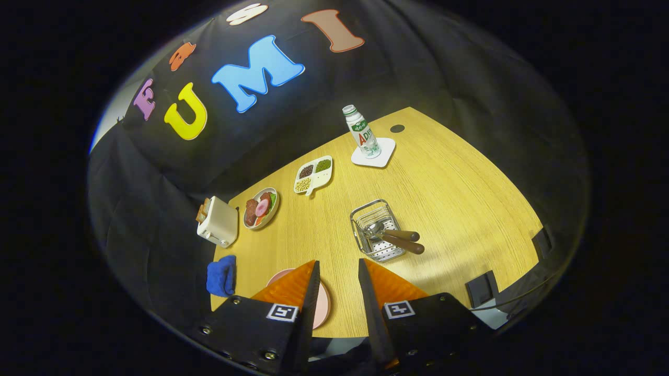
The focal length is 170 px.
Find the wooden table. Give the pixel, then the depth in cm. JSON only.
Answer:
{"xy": [460, 194], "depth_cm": 31.5}

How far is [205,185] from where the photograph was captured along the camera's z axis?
85.2 centimetres

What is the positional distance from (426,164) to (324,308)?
1.563ft

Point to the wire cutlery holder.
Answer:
(377, 230)

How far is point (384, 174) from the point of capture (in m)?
0.468

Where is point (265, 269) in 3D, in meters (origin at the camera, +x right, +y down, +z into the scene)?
(-0.226, 0.263, 0.444)

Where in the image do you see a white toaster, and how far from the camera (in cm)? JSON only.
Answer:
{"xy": [217, 222], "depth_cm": 55.9}

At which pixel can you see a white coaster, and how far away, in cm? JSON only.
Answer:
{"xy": [382, 157], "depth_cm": 50.2}

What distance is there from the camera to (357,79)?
0.557 meters

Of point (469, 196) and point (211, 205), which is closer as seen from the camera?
point (469, 196)

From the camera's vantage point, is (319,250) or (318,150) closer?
(319,250)

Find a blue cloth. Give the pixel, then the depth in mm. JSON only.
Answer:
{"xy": [220, 274], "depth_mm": 424}

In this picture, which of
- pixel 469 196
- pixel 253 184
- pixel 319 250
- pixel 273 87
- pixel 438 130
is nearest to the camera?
pixel 469 196

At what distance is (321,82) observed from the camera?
55.6 centimetres

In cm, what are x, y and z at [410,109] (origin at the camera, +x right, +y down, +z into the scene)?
(31.9, -44.0, 63.7)

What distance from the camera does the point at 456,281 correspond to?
0.212m

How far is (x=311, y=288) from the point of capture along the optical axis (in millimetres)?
97

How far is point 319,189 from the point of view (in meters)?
0.572

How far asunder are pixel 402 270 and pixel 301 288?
255 mm

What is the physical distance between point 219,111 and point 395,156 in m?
0.795

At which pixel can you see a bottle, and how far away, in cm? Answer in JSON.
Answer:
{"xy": [360, 131], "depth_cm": 45.2}

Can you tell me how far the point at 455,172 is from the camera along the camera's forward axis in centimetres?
35.4

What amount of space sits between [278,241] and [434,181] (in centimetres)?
48.7
